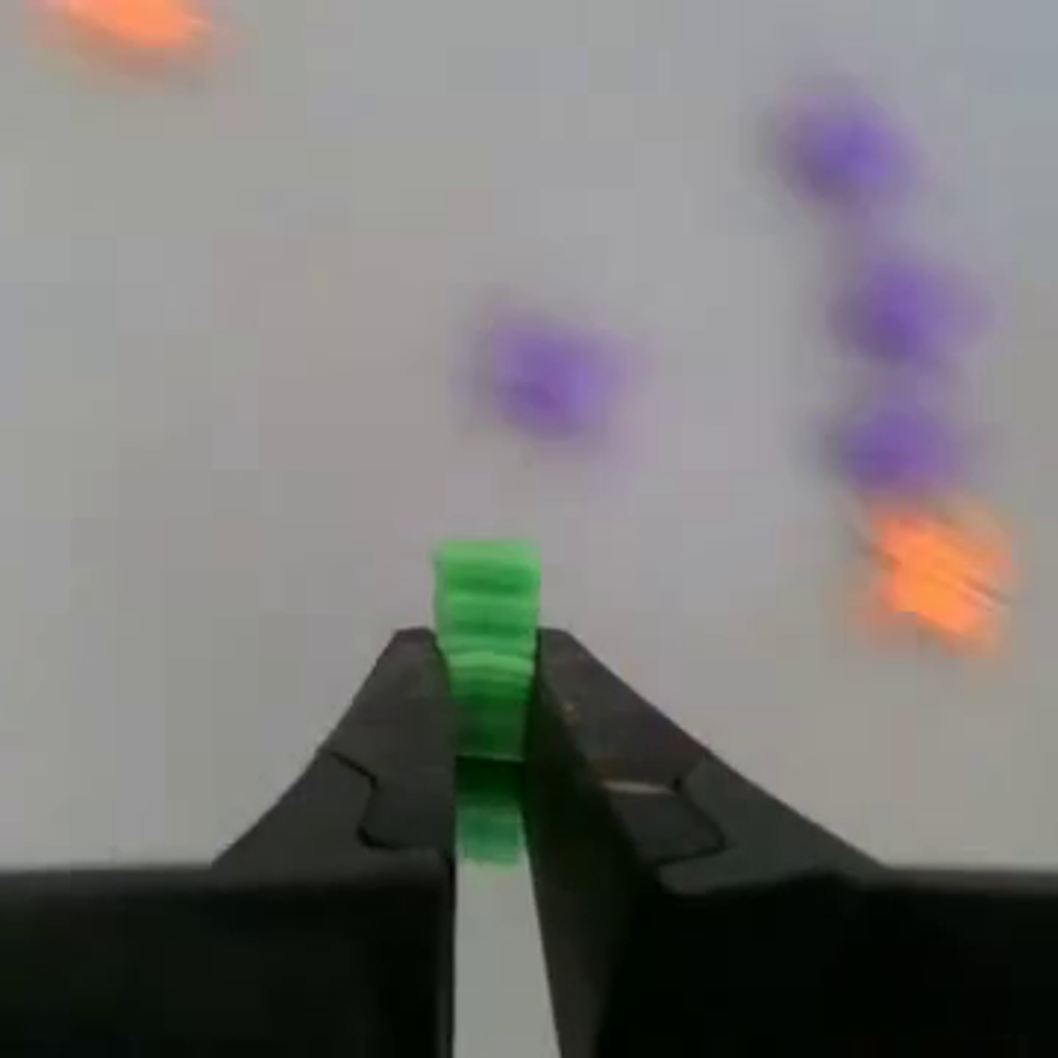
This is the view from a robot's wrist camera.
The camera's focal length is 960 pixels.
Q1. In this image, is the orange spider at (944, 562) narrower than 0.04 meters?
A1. yep

